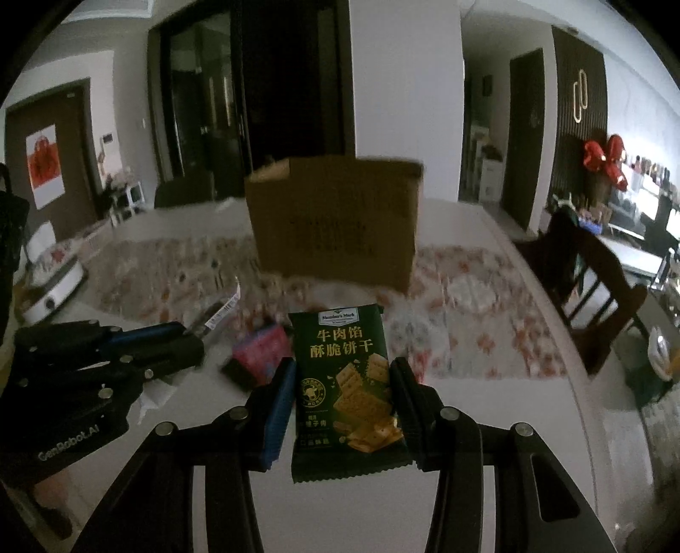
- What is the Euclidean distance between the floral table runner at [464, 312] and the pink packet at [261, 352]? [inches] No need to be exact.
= 10
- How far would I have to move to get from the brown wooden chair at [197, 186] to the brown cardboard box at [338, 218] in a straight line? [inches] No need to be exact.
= 32
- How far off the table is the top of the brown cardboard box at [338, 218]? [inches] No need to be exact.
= 6
